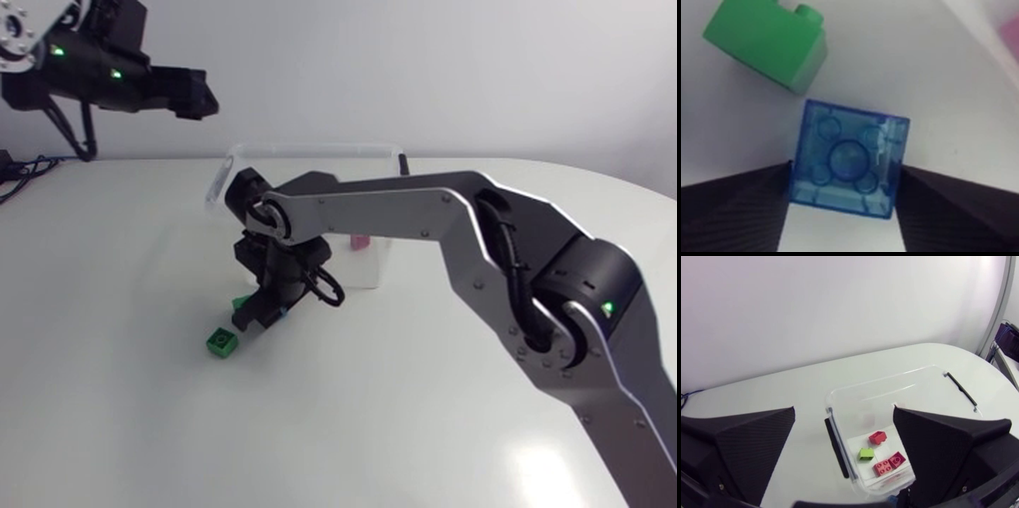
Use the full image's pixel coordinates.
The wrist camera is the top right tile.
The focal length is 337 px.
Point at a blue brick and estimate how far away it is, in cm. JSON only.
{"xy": [850, 158], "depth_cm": 11.4}
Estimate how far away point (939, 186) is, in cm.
8.9
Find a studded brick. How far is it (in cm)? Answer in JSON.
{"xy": [768, 34], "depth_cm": 9.2}
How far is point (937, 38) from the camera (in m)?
0.125
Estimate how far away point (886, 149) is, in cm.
11.5
